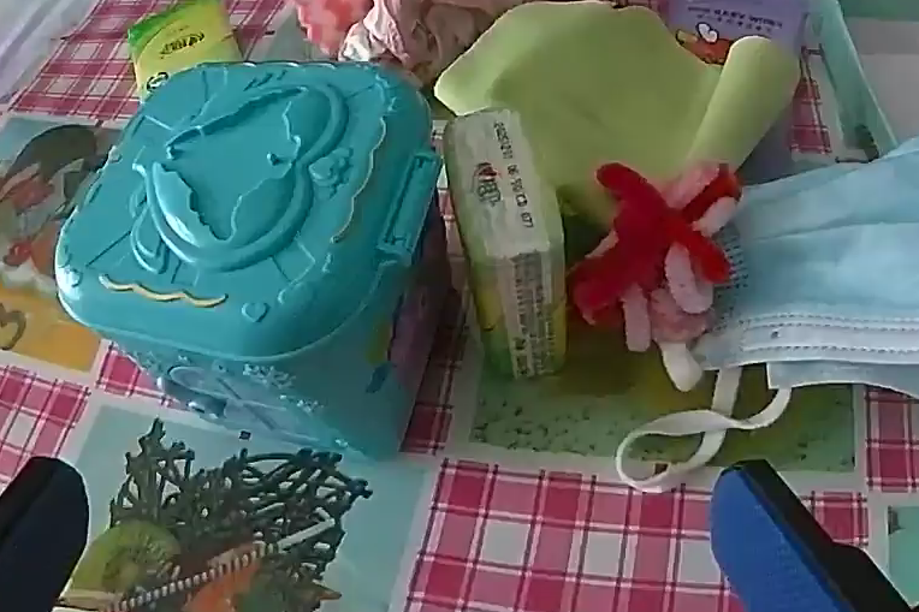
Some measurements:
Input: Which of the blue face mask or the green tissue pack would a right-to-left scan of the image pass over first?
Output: the blue face mask
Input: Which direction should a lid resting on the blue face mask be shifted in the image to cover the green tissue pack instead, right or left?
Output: left
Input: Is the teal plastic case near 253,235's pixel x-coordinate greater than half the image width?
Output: no
